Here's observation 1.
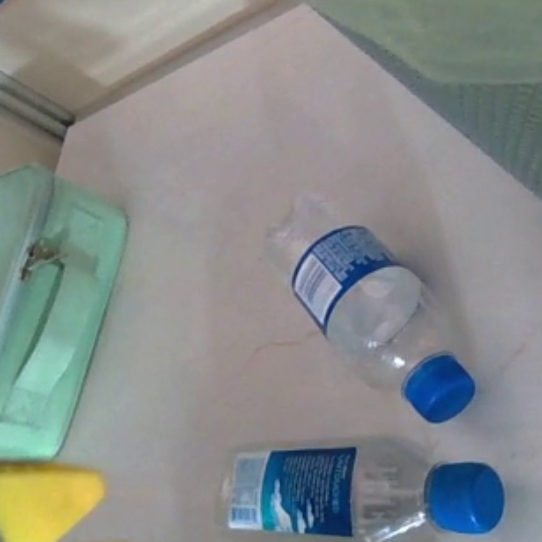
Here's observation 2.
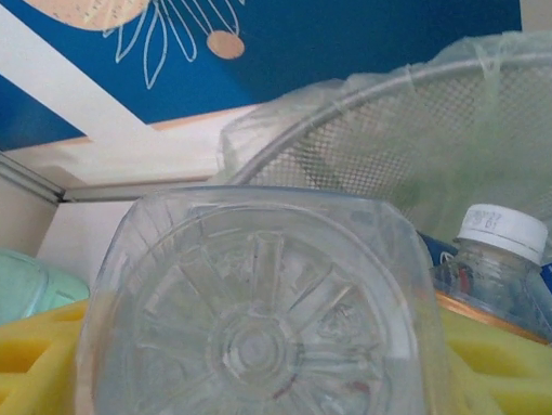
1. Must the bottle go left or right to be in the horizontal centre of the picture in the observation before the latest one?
Left.
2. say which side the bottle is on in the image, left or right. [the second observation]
Right.
